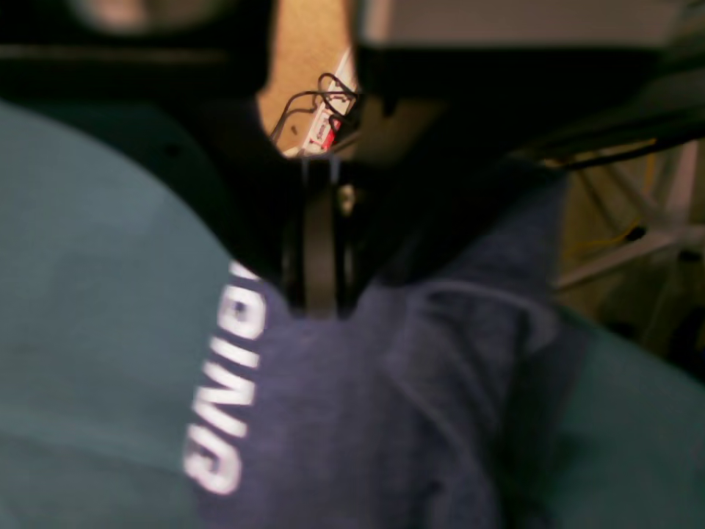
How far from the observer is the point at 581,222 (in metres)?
1.560

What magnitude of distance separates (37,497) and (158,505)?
0.057 m

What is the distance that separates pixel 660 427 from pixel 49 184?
46.6 centimetres

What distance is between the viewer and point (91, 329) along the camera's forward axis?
182mm

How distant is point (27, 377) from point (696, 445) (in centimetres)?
51.3

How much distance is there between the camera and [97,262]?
0.181 metres

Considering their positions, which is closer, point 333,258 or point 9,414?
point 333,258

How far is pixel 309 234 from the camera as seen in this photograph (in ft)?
0.297

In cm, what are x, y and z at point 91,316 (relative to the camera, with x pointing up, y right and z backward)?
(-2.5, -12.7, -18.1)

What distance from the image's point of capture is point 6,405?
0.171 m

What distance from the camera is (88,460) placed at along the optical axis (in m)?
0.187

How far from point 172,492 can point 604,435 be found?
0.315 meters

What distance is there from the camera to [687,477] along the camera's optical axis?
0.380 metres

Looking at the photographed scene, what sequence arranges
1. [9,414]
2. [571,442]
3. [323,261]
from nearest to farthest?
1. [323,261]
2. [9,414]
3. [571,442]

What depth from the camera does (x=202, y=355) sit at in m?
0.204

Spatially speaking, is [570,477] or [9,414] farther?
[570,477]

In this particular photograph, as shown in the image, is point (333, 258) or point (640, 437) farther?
point (640, 437)

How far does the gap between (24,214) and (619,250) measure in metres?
1.747

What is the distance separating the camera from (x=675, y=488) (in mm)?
375

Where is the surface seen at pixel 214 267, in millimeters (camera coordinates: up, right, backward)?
(-1, -74, -202)

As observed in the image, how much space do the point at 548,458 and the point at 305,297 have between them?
0.292 metres

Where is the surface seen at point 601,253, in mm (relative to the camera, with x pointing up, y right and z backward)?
(38, 911, -1579)

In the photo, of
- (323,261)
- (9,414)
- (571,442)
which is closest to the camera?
(323,261)
